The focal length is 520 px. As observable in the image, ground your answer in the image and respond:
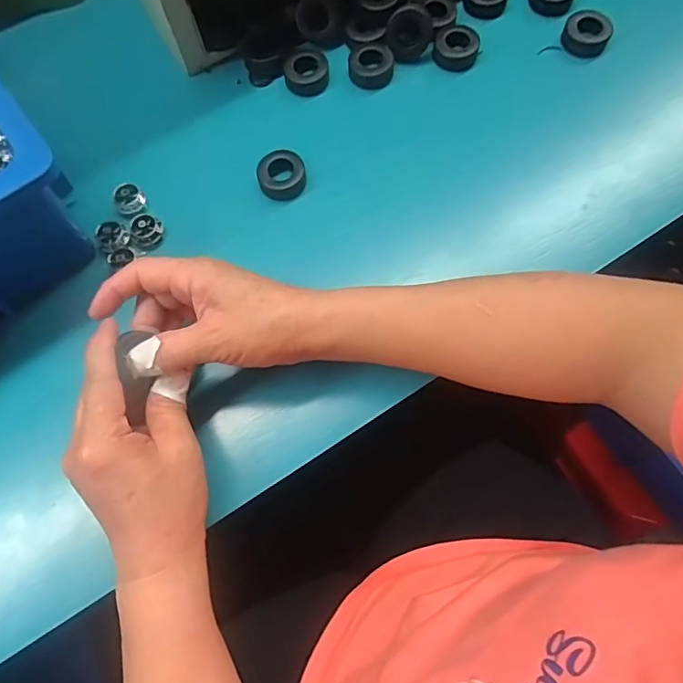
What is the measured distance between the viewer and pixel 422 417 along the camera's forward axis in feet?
1.76

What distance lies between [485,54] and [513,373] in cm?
32.5

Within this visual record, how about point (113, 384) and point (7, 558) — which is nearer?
point (113, 384)

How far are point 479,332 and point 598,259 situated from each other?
168 mm

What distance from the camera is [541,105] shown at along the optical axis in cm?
46.1

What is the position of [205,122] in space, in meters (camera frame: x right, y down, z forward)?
(-0.123, -0.197, 0.467)

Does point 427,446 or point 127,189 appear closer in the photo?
point 127,189

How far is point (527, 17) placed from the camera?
50.0cm

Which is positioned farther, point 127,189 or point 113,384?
point 127,189

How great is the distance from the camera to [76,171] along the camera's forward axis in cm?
43.5

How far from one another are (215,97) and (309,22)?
0.11m

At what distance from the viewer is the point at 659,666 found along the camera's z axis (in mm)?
210

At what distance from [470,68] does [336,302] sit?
1.010 ft

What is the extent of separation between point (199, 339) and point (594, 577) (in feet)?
0.82

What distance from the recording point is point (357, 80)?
467 mm

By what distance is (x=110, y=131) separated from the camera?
0.45m

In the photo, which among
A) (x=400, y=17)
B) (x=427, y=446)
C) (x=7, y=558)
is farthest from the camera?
(x=427, y=446)

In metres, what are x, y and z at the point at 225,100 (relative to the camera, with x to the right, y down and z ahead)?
(-0.106, -0.217, 0.470)

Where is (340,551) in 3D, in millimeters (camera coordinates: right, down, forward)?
(-2, 228, 554)

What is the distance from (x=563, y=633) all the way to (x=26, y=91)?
1.806 ft

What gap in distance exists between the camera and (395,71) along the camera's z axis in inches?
18.68

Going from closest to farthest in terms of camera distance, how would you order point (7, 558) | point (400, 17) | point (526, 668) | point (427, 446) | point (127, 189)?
point (526, 668) < point (7, 558) < point (127, 189) < point (400, 17) < point (427, 446)

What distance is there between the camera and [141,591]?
0.28 metres
